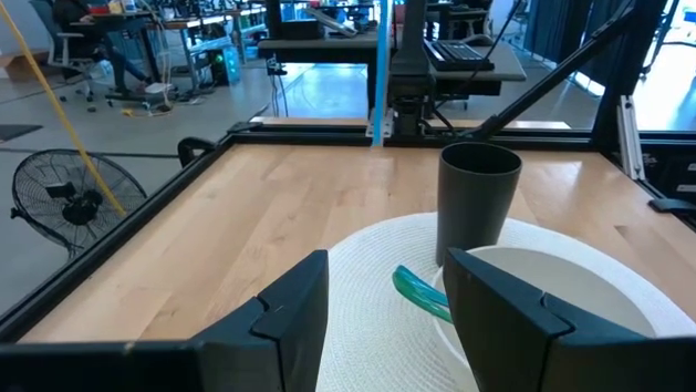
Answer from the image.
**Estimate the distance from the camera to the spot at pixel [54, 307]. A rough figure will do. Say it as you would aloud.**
Thirty-six centimetres

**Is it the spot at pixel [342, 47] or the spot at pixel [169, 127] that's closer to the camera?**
The spot at pixel [342, 47]

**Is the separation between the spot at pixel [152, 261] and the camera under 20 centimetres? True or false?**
False

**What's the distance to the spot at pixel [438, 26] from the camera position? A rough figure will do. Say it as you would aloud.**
Two hundred eighty-six centimetres

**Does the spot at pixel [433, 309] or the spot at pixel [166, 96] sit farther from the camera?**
The spot at pixel [166, 96]

